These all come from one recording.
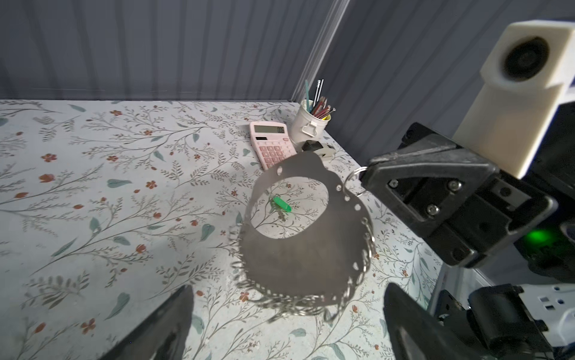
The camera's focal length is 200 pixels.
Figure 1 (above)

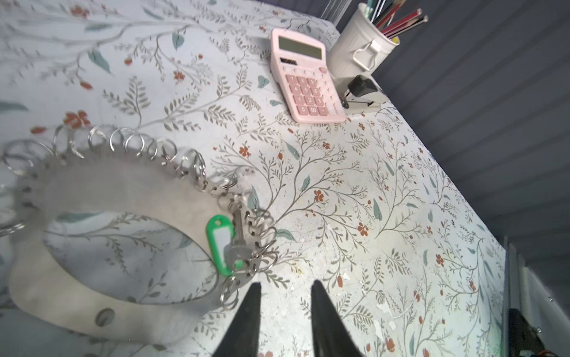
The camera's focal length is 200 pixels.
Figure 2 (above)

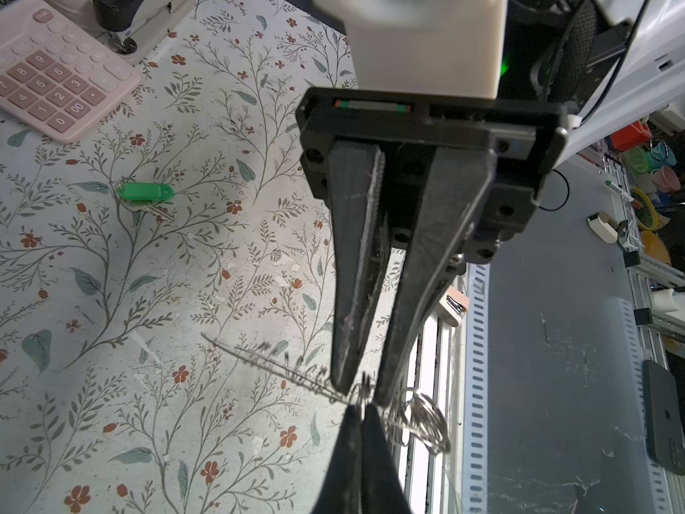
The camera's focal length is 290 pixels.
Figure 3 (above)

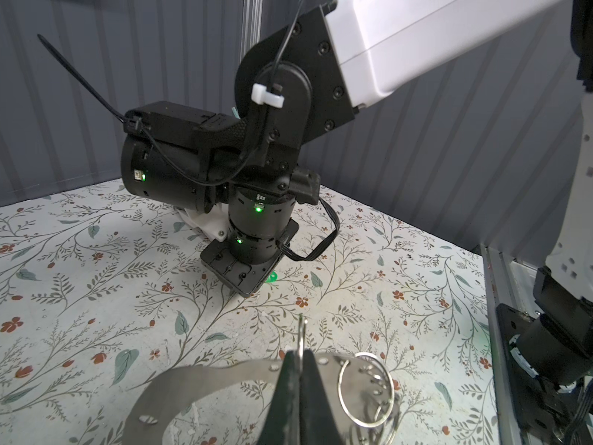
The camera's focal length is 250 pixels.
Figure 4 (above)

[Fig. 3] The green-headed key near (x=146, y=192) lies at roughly 0.33 meters from the camera.
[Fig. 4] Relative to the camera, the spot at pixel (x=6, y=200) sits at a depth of 0.41 meters.
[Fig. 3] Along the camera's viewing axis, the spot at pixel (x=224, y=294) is 0.33 meters out.
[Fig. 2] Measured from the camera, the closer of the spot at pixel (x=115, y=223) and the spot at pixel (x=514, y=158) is the spot at pixel (x=115, y=223).
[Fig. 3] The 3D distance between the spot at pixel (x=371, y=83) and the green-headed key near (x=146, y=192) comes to 0.31 meters.
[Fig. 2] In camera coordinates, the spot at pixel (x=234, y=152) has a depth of 0.23 meters.
